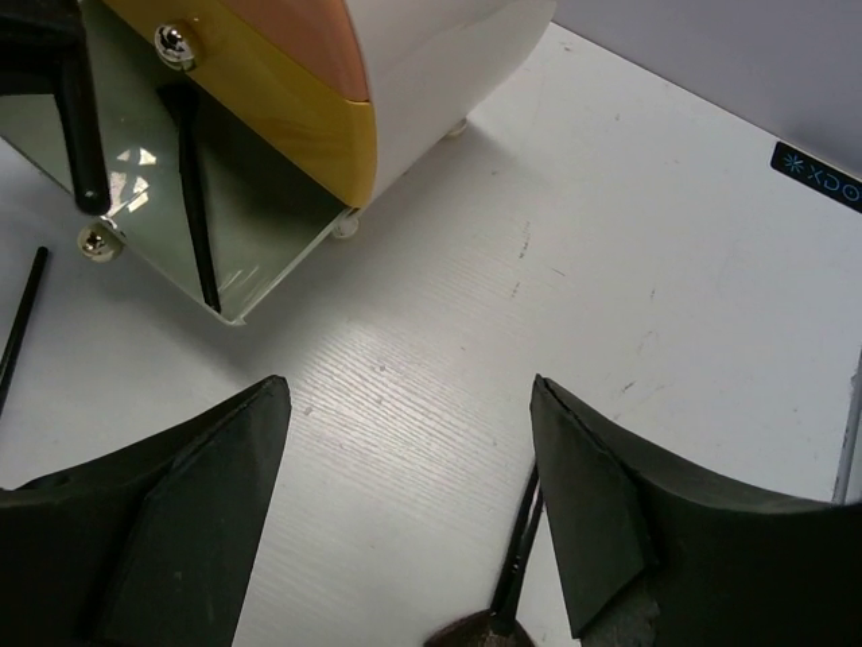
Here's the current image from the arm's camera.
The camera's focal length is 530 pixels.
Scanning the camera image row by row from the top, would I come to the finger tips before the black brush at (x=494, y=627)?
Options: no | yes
yes
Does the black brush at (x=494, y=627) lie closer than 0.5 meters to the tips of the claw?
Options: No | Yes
Yes
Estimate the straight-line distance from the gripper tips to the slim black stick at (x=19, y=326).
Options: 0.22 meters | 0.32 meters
0.32 meters
